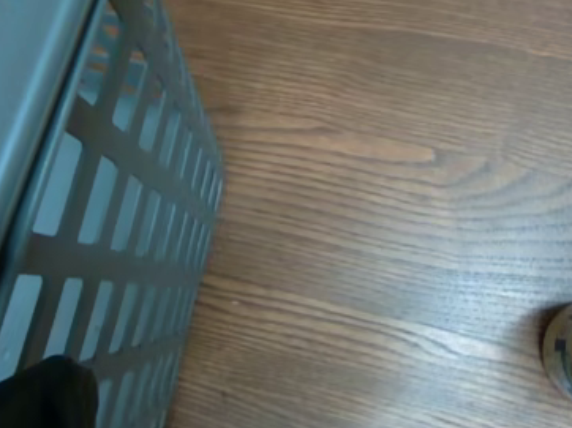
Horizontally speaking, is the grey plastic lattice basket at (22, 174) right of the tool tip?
No
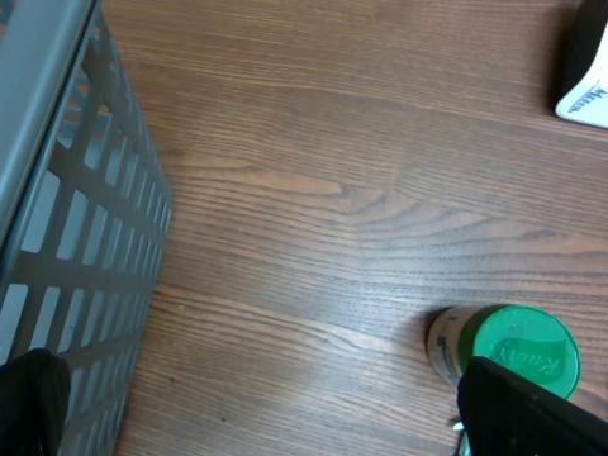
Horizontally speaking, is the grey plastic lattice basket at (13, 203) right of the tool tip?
No
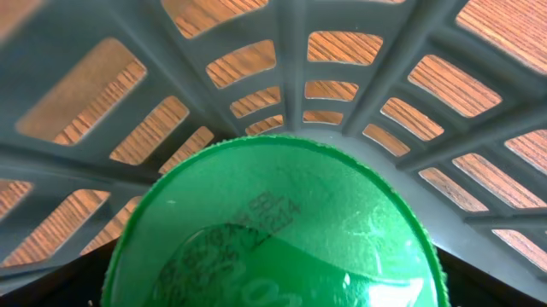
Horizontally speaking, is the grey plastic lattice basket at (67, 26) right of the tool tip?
No
